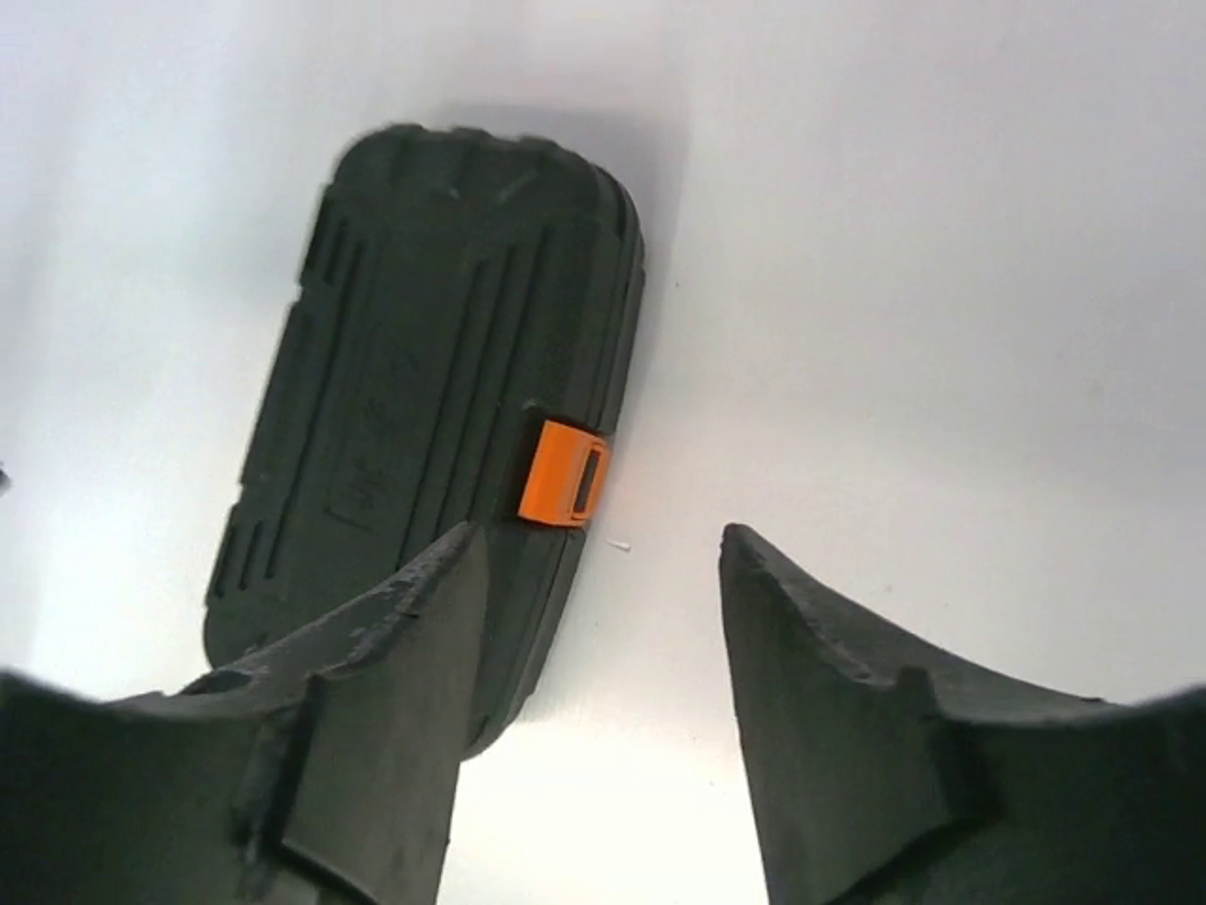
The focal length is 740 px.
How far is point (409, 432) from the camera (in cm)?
28.1
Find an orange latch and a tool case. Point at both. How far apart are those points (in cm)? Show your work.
Orange latch: pixel (571, 460), depth ~ 27.5 cm
Tool case: pixel (445, 391), depth ~ 27.8 cm
Offset in the image plane ~ 5.5 cm
Depth offset = 27.8 - 27.5 = 0.3 cm
Distance = sqrt(offset in the image plane**2 + depth offset**2) = sqrt(5.5**2 + 0.3**2) = 5.5 cm
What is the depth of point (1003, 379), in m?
0.27
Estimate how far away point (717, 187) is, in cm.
31.9
